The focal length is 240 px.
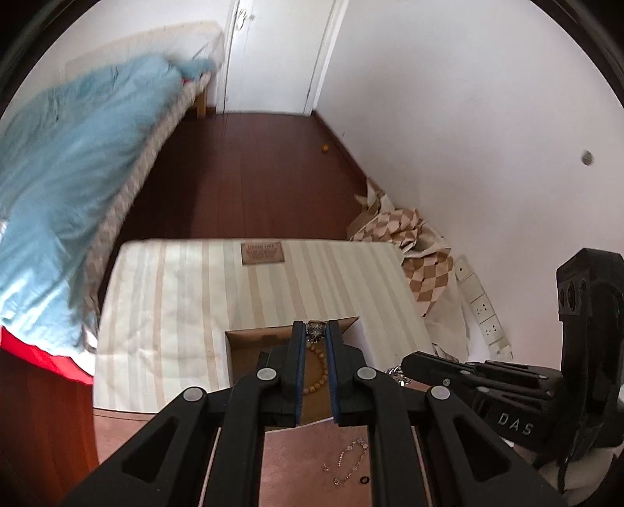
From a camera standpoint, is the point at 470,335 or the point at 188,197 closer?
the point at 470,335

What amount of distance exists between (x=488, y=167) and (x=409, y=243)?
421mm

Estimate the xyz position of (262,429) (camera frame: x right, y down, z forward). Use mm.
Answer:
(-17, 53, 62)

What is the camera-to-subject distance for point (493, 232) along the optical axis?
650mm

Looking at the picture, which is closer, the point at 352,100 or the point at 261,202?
the point at 261,202

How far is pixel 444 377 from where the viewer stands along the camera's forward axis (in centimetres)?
12.4

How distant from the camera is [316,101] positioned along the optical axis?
197.9cm

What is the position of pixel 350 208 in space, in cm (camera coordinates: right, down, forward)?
(20.5, -31.8, 130.7)

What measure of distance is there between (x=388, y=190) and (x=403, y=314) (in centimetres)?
97.1

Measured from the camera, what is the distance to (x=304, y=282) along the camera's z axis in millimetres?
405

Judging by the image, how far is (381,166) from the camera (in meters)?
1.240

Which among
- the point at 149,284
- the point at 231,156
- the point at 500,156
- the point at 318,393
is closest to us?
the point at 318,393

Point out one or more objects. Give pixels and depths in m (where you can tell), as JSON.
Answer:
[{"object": "thin gold chain bracelet", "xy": [351, 460]}, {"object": "silver patterned ring", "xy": [316, 330]}, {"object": "small earring", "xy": [325, 467], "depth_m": 0.236}, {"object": "tiny dark ring", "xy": [365, 481]}, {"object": "striped mattress", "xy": [187, 296], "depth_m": 0.337}, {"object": "blue duvet", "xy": [70, 164]}]

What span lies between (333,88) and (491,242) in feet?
5.893

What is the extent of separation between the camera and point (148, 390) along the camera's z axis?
9.37 inches

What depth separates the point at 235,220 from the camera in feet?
3.474

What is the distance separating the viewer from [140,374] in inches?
9.69

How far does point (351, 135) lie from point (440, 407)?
1.747m
